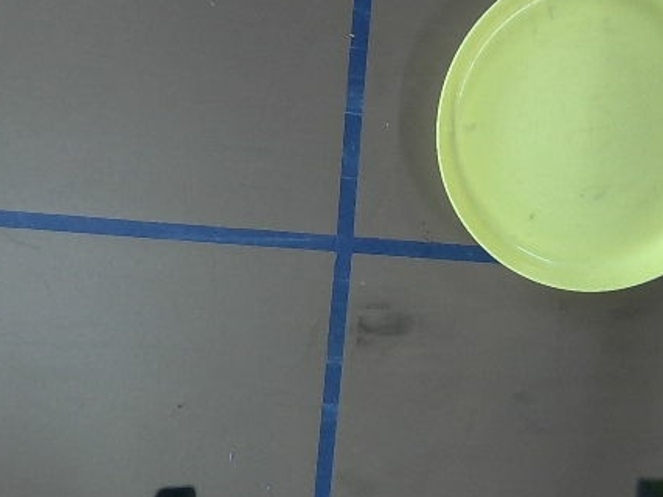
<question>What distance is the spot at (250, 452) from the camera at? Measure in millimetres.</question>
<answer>456 millimetres.</answer>
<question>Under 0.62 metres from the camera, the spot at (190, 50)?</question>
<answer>Yes.</answer>
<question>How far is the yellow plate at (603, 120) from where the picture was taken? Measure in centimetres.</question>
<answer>The depth is 40.6 centimetres.</answer>
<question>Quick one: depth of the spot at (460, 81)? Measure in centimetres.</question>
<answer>Looks like 40.0 centimetres.</answer>
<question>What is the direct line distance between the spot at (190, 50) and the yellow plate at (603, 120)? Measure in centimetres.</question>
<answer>Close to 23.9 centimetres.</answer>
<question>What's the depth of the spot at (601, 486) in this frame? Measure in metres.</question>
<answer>The depth is 0.458 metres.</answer>
